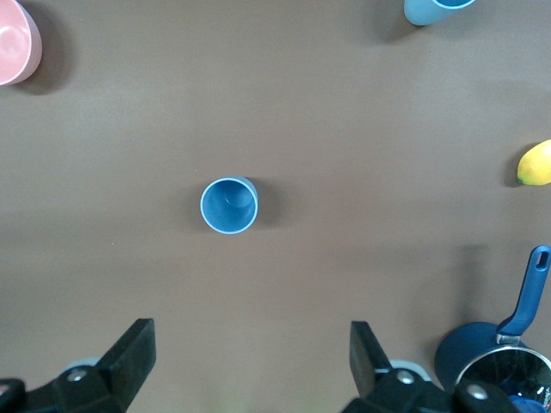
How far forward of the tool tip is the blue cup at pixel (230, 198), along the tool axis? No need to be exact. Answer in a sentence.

I'd say 0.40 m.

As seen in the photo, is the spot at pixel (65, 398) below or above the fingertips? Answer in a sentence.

The spot at pixel (65, 398) appears below the fingertips in the photo.

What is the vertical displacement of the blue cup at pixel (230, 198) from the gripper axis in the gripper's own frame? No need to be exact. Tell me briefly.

Just 0.03 m up.

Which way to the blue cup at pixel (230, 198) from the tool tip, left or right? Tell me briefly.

left

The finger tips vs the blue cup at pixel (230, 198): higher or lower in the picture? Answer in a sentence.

The finger tips are lower in the picture.

